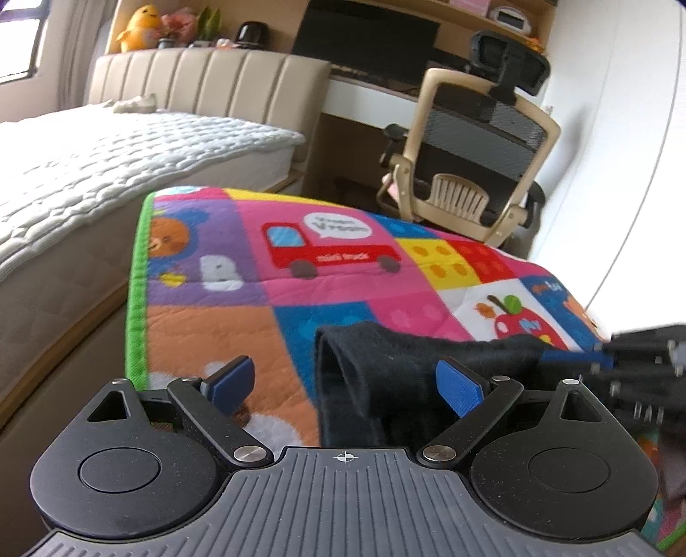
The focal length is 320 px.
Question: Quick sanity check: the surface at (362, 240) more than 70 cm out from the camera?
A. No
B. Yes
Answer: A.

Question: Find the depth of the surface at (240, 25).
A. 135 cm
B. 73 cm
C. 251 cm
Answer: A.

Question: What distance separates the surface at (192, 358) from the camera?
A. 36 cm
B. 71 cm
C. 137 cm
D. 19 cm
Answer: D.

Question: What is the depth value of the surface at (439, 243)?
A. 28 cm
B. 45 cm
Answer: B.

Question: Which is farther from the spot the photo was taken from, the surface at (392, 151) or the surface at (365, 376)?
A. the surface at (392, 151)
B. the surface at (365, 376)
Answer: A.

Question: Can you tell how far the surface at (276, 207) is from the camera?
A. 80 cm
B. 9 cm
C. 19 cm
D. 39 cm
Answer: D.

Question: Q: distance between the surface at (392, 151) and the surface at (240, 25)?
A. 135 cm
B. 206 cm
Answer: A.

